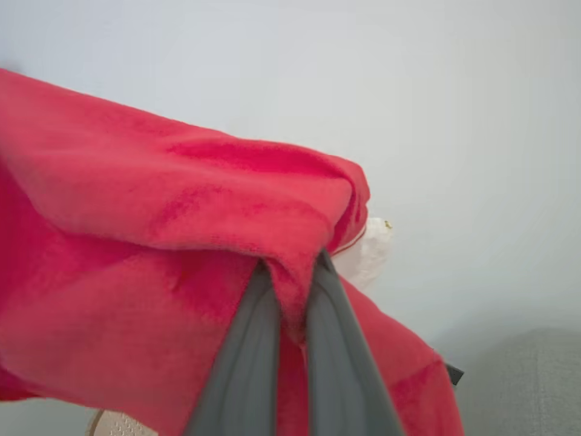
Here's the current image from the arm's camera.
[request] In three-dimensional space, how far apart are the spot at pixel (472,71) and the spot at pixel (241,64) in centimeters? Roughly is fine.
[reply] 39 centimetres
[request] What is the true 3D distance from the spot at pixel (209,62) to the spot at pixel (471,39) in centimeters? Roughly is fine.
[reply] 47 centimetres
[request] distance camera the spot at pixel (454,192)
(in centimeters) Roughly is fine.
[reply] 47 centimetres
[request] how far away is the spot at pixel (149,30) from the spot at pixel (454,192)
(in centimeters) Roughly is fine.
[reply] 70 centimetres
[request] is the spot at pixel (241,64) more distant from the lens than the spot at pixel (471,39)
Reply YES or NO.
[reply] YES
[request] What is the distance between the camera and the spot at pixel (209,62) in centimeters? Roughly is fine.
[reply] 61 centimetres
[request] How much more distant from the viewpoint is the spot at pixel (149,30) than the spot at pixel (534,49) in centimeters? Roughly is fine.
[reply] 29 centimetres
[request] Does the spot at pixel (472,71) sit beyond the 82 centimetres mark from the camera? Reply YES or NO.
[reply] NO
